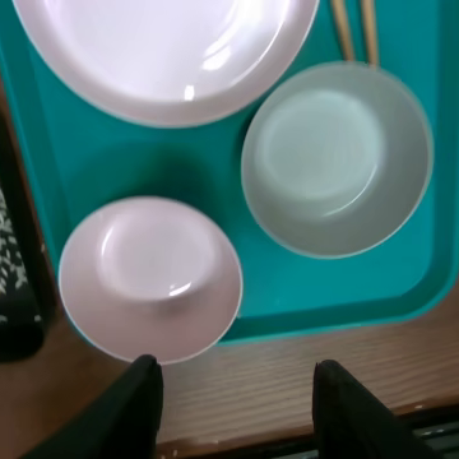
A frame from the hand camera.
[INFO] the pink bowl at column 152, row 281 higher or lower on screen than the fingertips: higher
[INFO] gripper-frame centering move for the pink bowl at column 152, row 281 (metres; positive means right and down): (-0.07, 0.10)
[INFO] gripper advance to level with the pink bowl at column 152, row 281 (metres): 0.20
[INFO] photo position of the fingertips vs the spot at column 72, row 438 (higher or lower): higher
